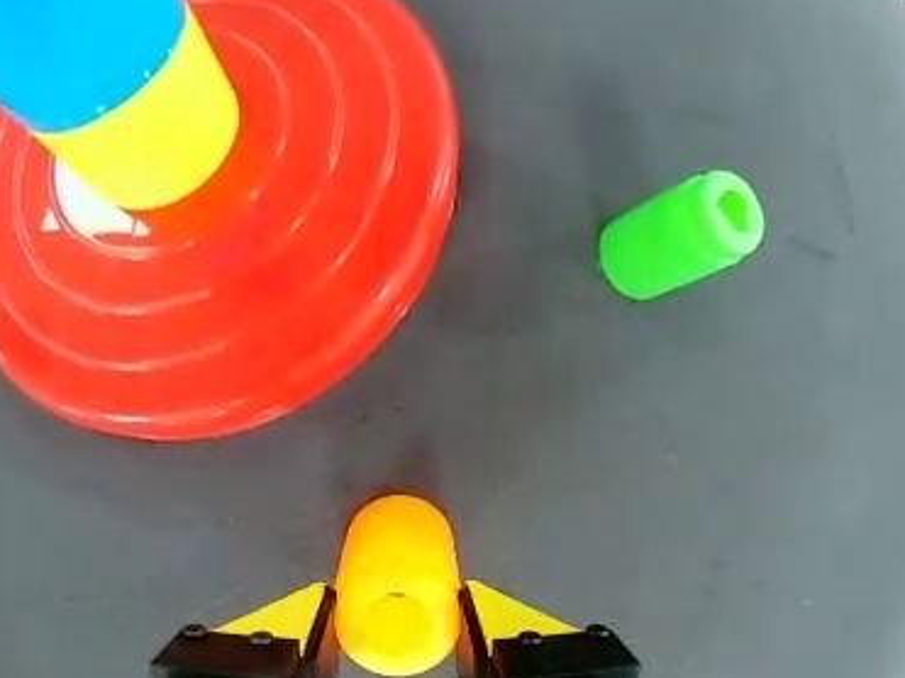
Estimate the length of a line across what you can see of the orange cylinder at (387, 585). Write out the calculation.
True size ~ 2.6 cm
Endpoints: (335, 585), (459, 585)
Apparent size = 459 - 335 = 124 px
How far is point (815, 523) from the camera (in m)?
0.168
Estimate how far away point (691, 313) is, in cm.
15.9
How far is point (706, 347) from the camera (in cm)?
16.0
